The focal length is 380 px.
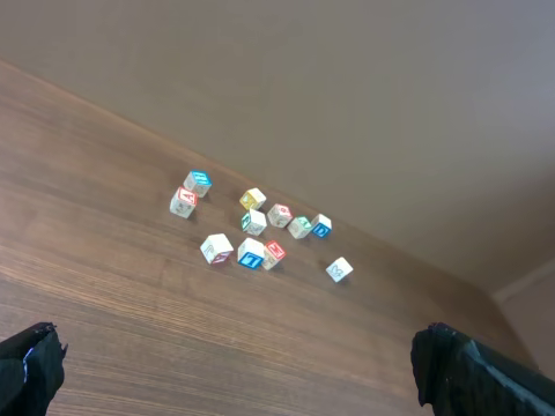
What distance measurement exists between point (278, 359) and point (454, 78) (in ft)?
1.797

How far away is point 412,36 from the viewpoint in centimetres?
61.1

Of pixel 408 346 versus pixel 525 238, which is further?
pixel 525 238

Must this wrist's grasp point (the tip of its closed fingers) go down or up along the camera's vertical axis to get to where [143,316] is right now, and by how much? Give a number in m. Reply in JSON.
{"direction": "down", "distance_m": 0.087}

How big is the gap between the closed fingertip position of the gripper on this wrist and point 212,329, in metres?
0.379

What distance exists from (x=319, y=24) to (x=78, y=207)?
0.442 metres

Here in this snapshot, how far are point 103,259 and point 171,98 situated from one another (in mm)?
324

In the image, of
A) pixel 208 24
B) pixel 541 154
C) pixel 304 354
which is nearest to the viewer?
pixel 304 354

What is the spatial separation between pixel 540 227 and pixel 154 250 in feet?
2.988

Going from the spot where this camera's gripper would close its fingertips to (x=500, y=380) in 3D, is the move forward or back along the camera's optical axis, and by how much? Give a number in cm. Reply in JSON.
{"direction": "back", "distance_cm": 2.4}

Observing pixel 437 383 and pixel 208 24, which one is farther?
pixel 208 24

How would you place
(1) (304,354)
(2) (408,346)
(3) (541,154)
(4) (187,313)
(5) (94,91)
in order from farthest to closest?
(3) (541,154), (2) (408,346), (5) (94,91), (1) (304,354), (4) (187,313)

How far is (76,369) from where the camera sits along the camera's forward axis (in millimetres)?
327

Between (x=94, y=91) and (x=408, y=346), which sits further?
(x=408, y=346)

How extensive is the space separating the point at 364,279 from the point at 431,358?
676mm

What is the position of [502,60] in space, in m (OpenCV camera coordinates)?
(0.373, -0.246, 0.656)

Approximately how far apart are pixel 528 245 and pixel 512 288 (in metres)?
0.148

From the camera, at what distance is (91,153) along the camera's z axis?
1.741 ft

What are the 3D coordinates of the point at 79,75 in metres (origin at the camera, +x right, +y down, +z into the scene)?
(-0.324, -0.217, 0.584)

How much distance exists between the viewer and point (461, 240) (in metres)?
0.950

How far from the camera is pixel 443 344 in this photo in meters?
0.089

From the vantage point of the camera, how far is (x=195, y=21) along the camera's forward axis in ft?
1.821

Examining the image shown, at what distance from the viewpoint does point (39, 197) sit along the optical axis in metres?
0.426

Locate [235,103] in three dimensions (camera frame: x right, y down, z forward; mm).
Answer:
(-74, -182, 650)

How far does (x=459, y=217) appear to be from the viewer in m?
0.897

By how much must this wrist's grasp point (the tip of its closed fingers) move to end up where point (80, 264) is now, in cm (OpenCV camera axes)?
(-21.0, 2.9, 30.5)

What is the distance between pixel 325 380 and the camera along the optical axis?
50.7 cm
